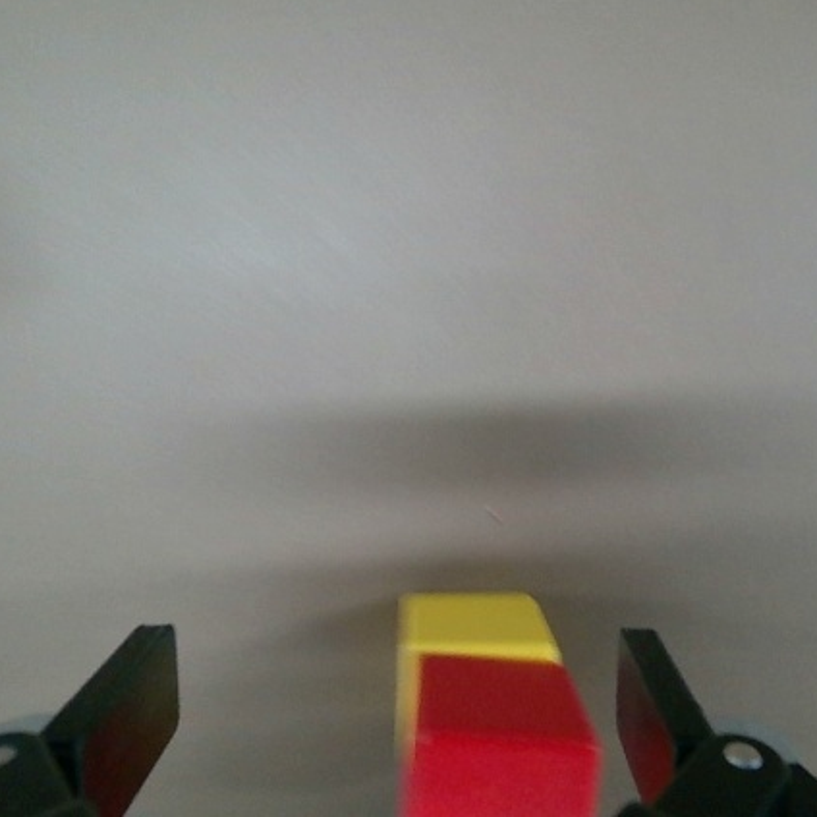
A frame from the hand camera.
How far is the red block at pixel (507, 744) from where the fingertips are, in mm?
I'd put it at 43 mm.
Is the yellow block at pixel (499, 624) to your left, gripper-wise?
nope
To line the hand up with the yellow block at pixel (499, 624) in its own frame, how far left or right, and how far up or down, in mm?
Move the gripper 29 mm to the right and 39 mm down.
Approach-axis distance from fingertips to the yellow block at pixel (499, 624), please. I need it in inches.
The yellow block at pixel (499, 624): 3.7 in.
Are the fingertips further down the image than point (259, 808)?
Nope.
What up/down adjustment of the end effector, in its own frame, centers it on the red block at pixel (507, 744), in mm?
For the arm to point straight at the red block at pixel (507, 744), its up/down shift in the gripper frame is 32 mm down.
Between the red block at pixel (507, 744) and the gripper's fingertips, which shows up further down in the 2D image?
The red block at pixel (507, 744) is further down in the 2D image.
